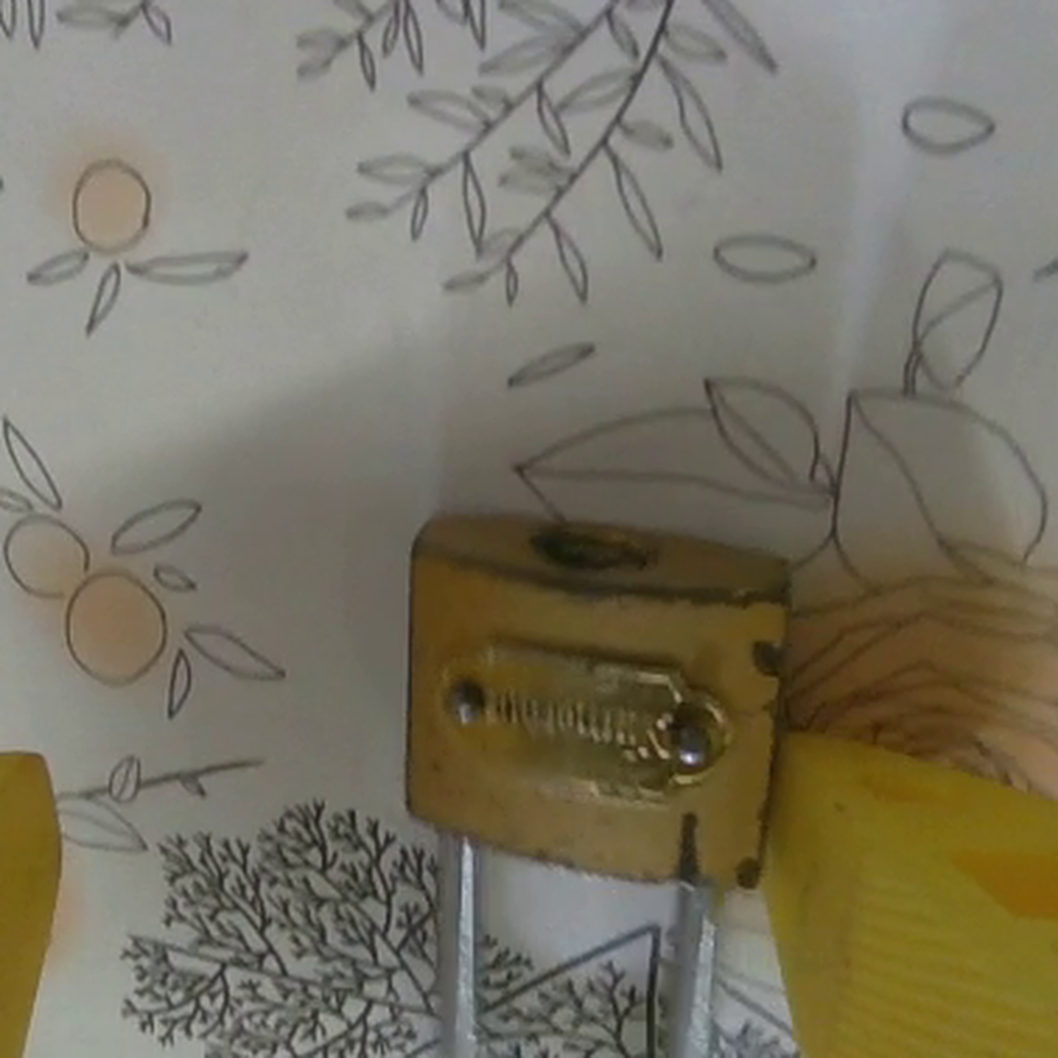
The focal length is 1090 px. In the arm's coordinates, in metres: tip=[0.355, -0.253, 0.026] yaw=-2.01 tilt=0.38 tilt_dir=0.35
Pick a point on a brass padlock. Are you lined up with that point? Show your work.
Brass padlock: pixel (597, 692)
Where the gripper would land: (397, 798)
Error right in the picture ~ 0.017 m
Error up in the picture ~ 0.015 m
Picture right, in the arm's axes = (cos(yaw), sin(yaw)) = (cos(-2.01), sin(-2.01)) = (-0.425, -0.905)
Picture up, in the arm's axes = (-sin(yaw), cos(yaw)) = (0.905, -0.425)
Move = error right * picture right + error up * picture up = 0.017 * (-0.425, -0.905) + 0.015 * (0.905, -0.425) = (0.006, -0.022) m
Target = tip + move = (0.355, -0.253) + (0.006, -0.022) = (0.361, -0.275) m
Distance to move = sqrt(0.006**2 + (-0.022)**2) = 0.023 m
Lined up (within 0.02 m)? 0.023 >= 0.02, so no
